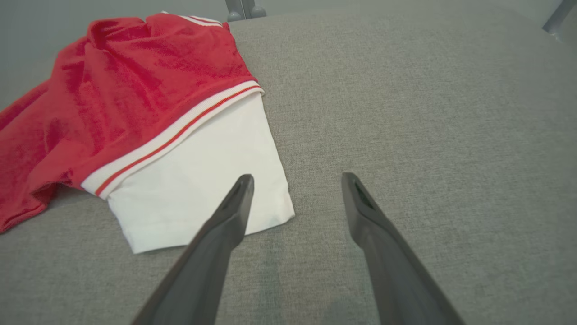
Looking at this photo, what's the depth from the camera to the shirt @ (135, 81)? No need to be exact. approximately 7 inches
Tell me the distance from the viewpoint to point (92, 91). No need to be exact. approximately 7 inches
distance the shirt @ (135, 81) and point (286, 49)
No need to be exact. approximately 6 inches
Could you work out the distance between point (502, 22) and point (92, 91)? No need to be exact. approximately 18 inches
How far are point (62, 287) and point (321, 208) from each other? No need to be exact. approximately 7 inches
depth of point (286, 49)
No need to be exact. approximately 10 inches
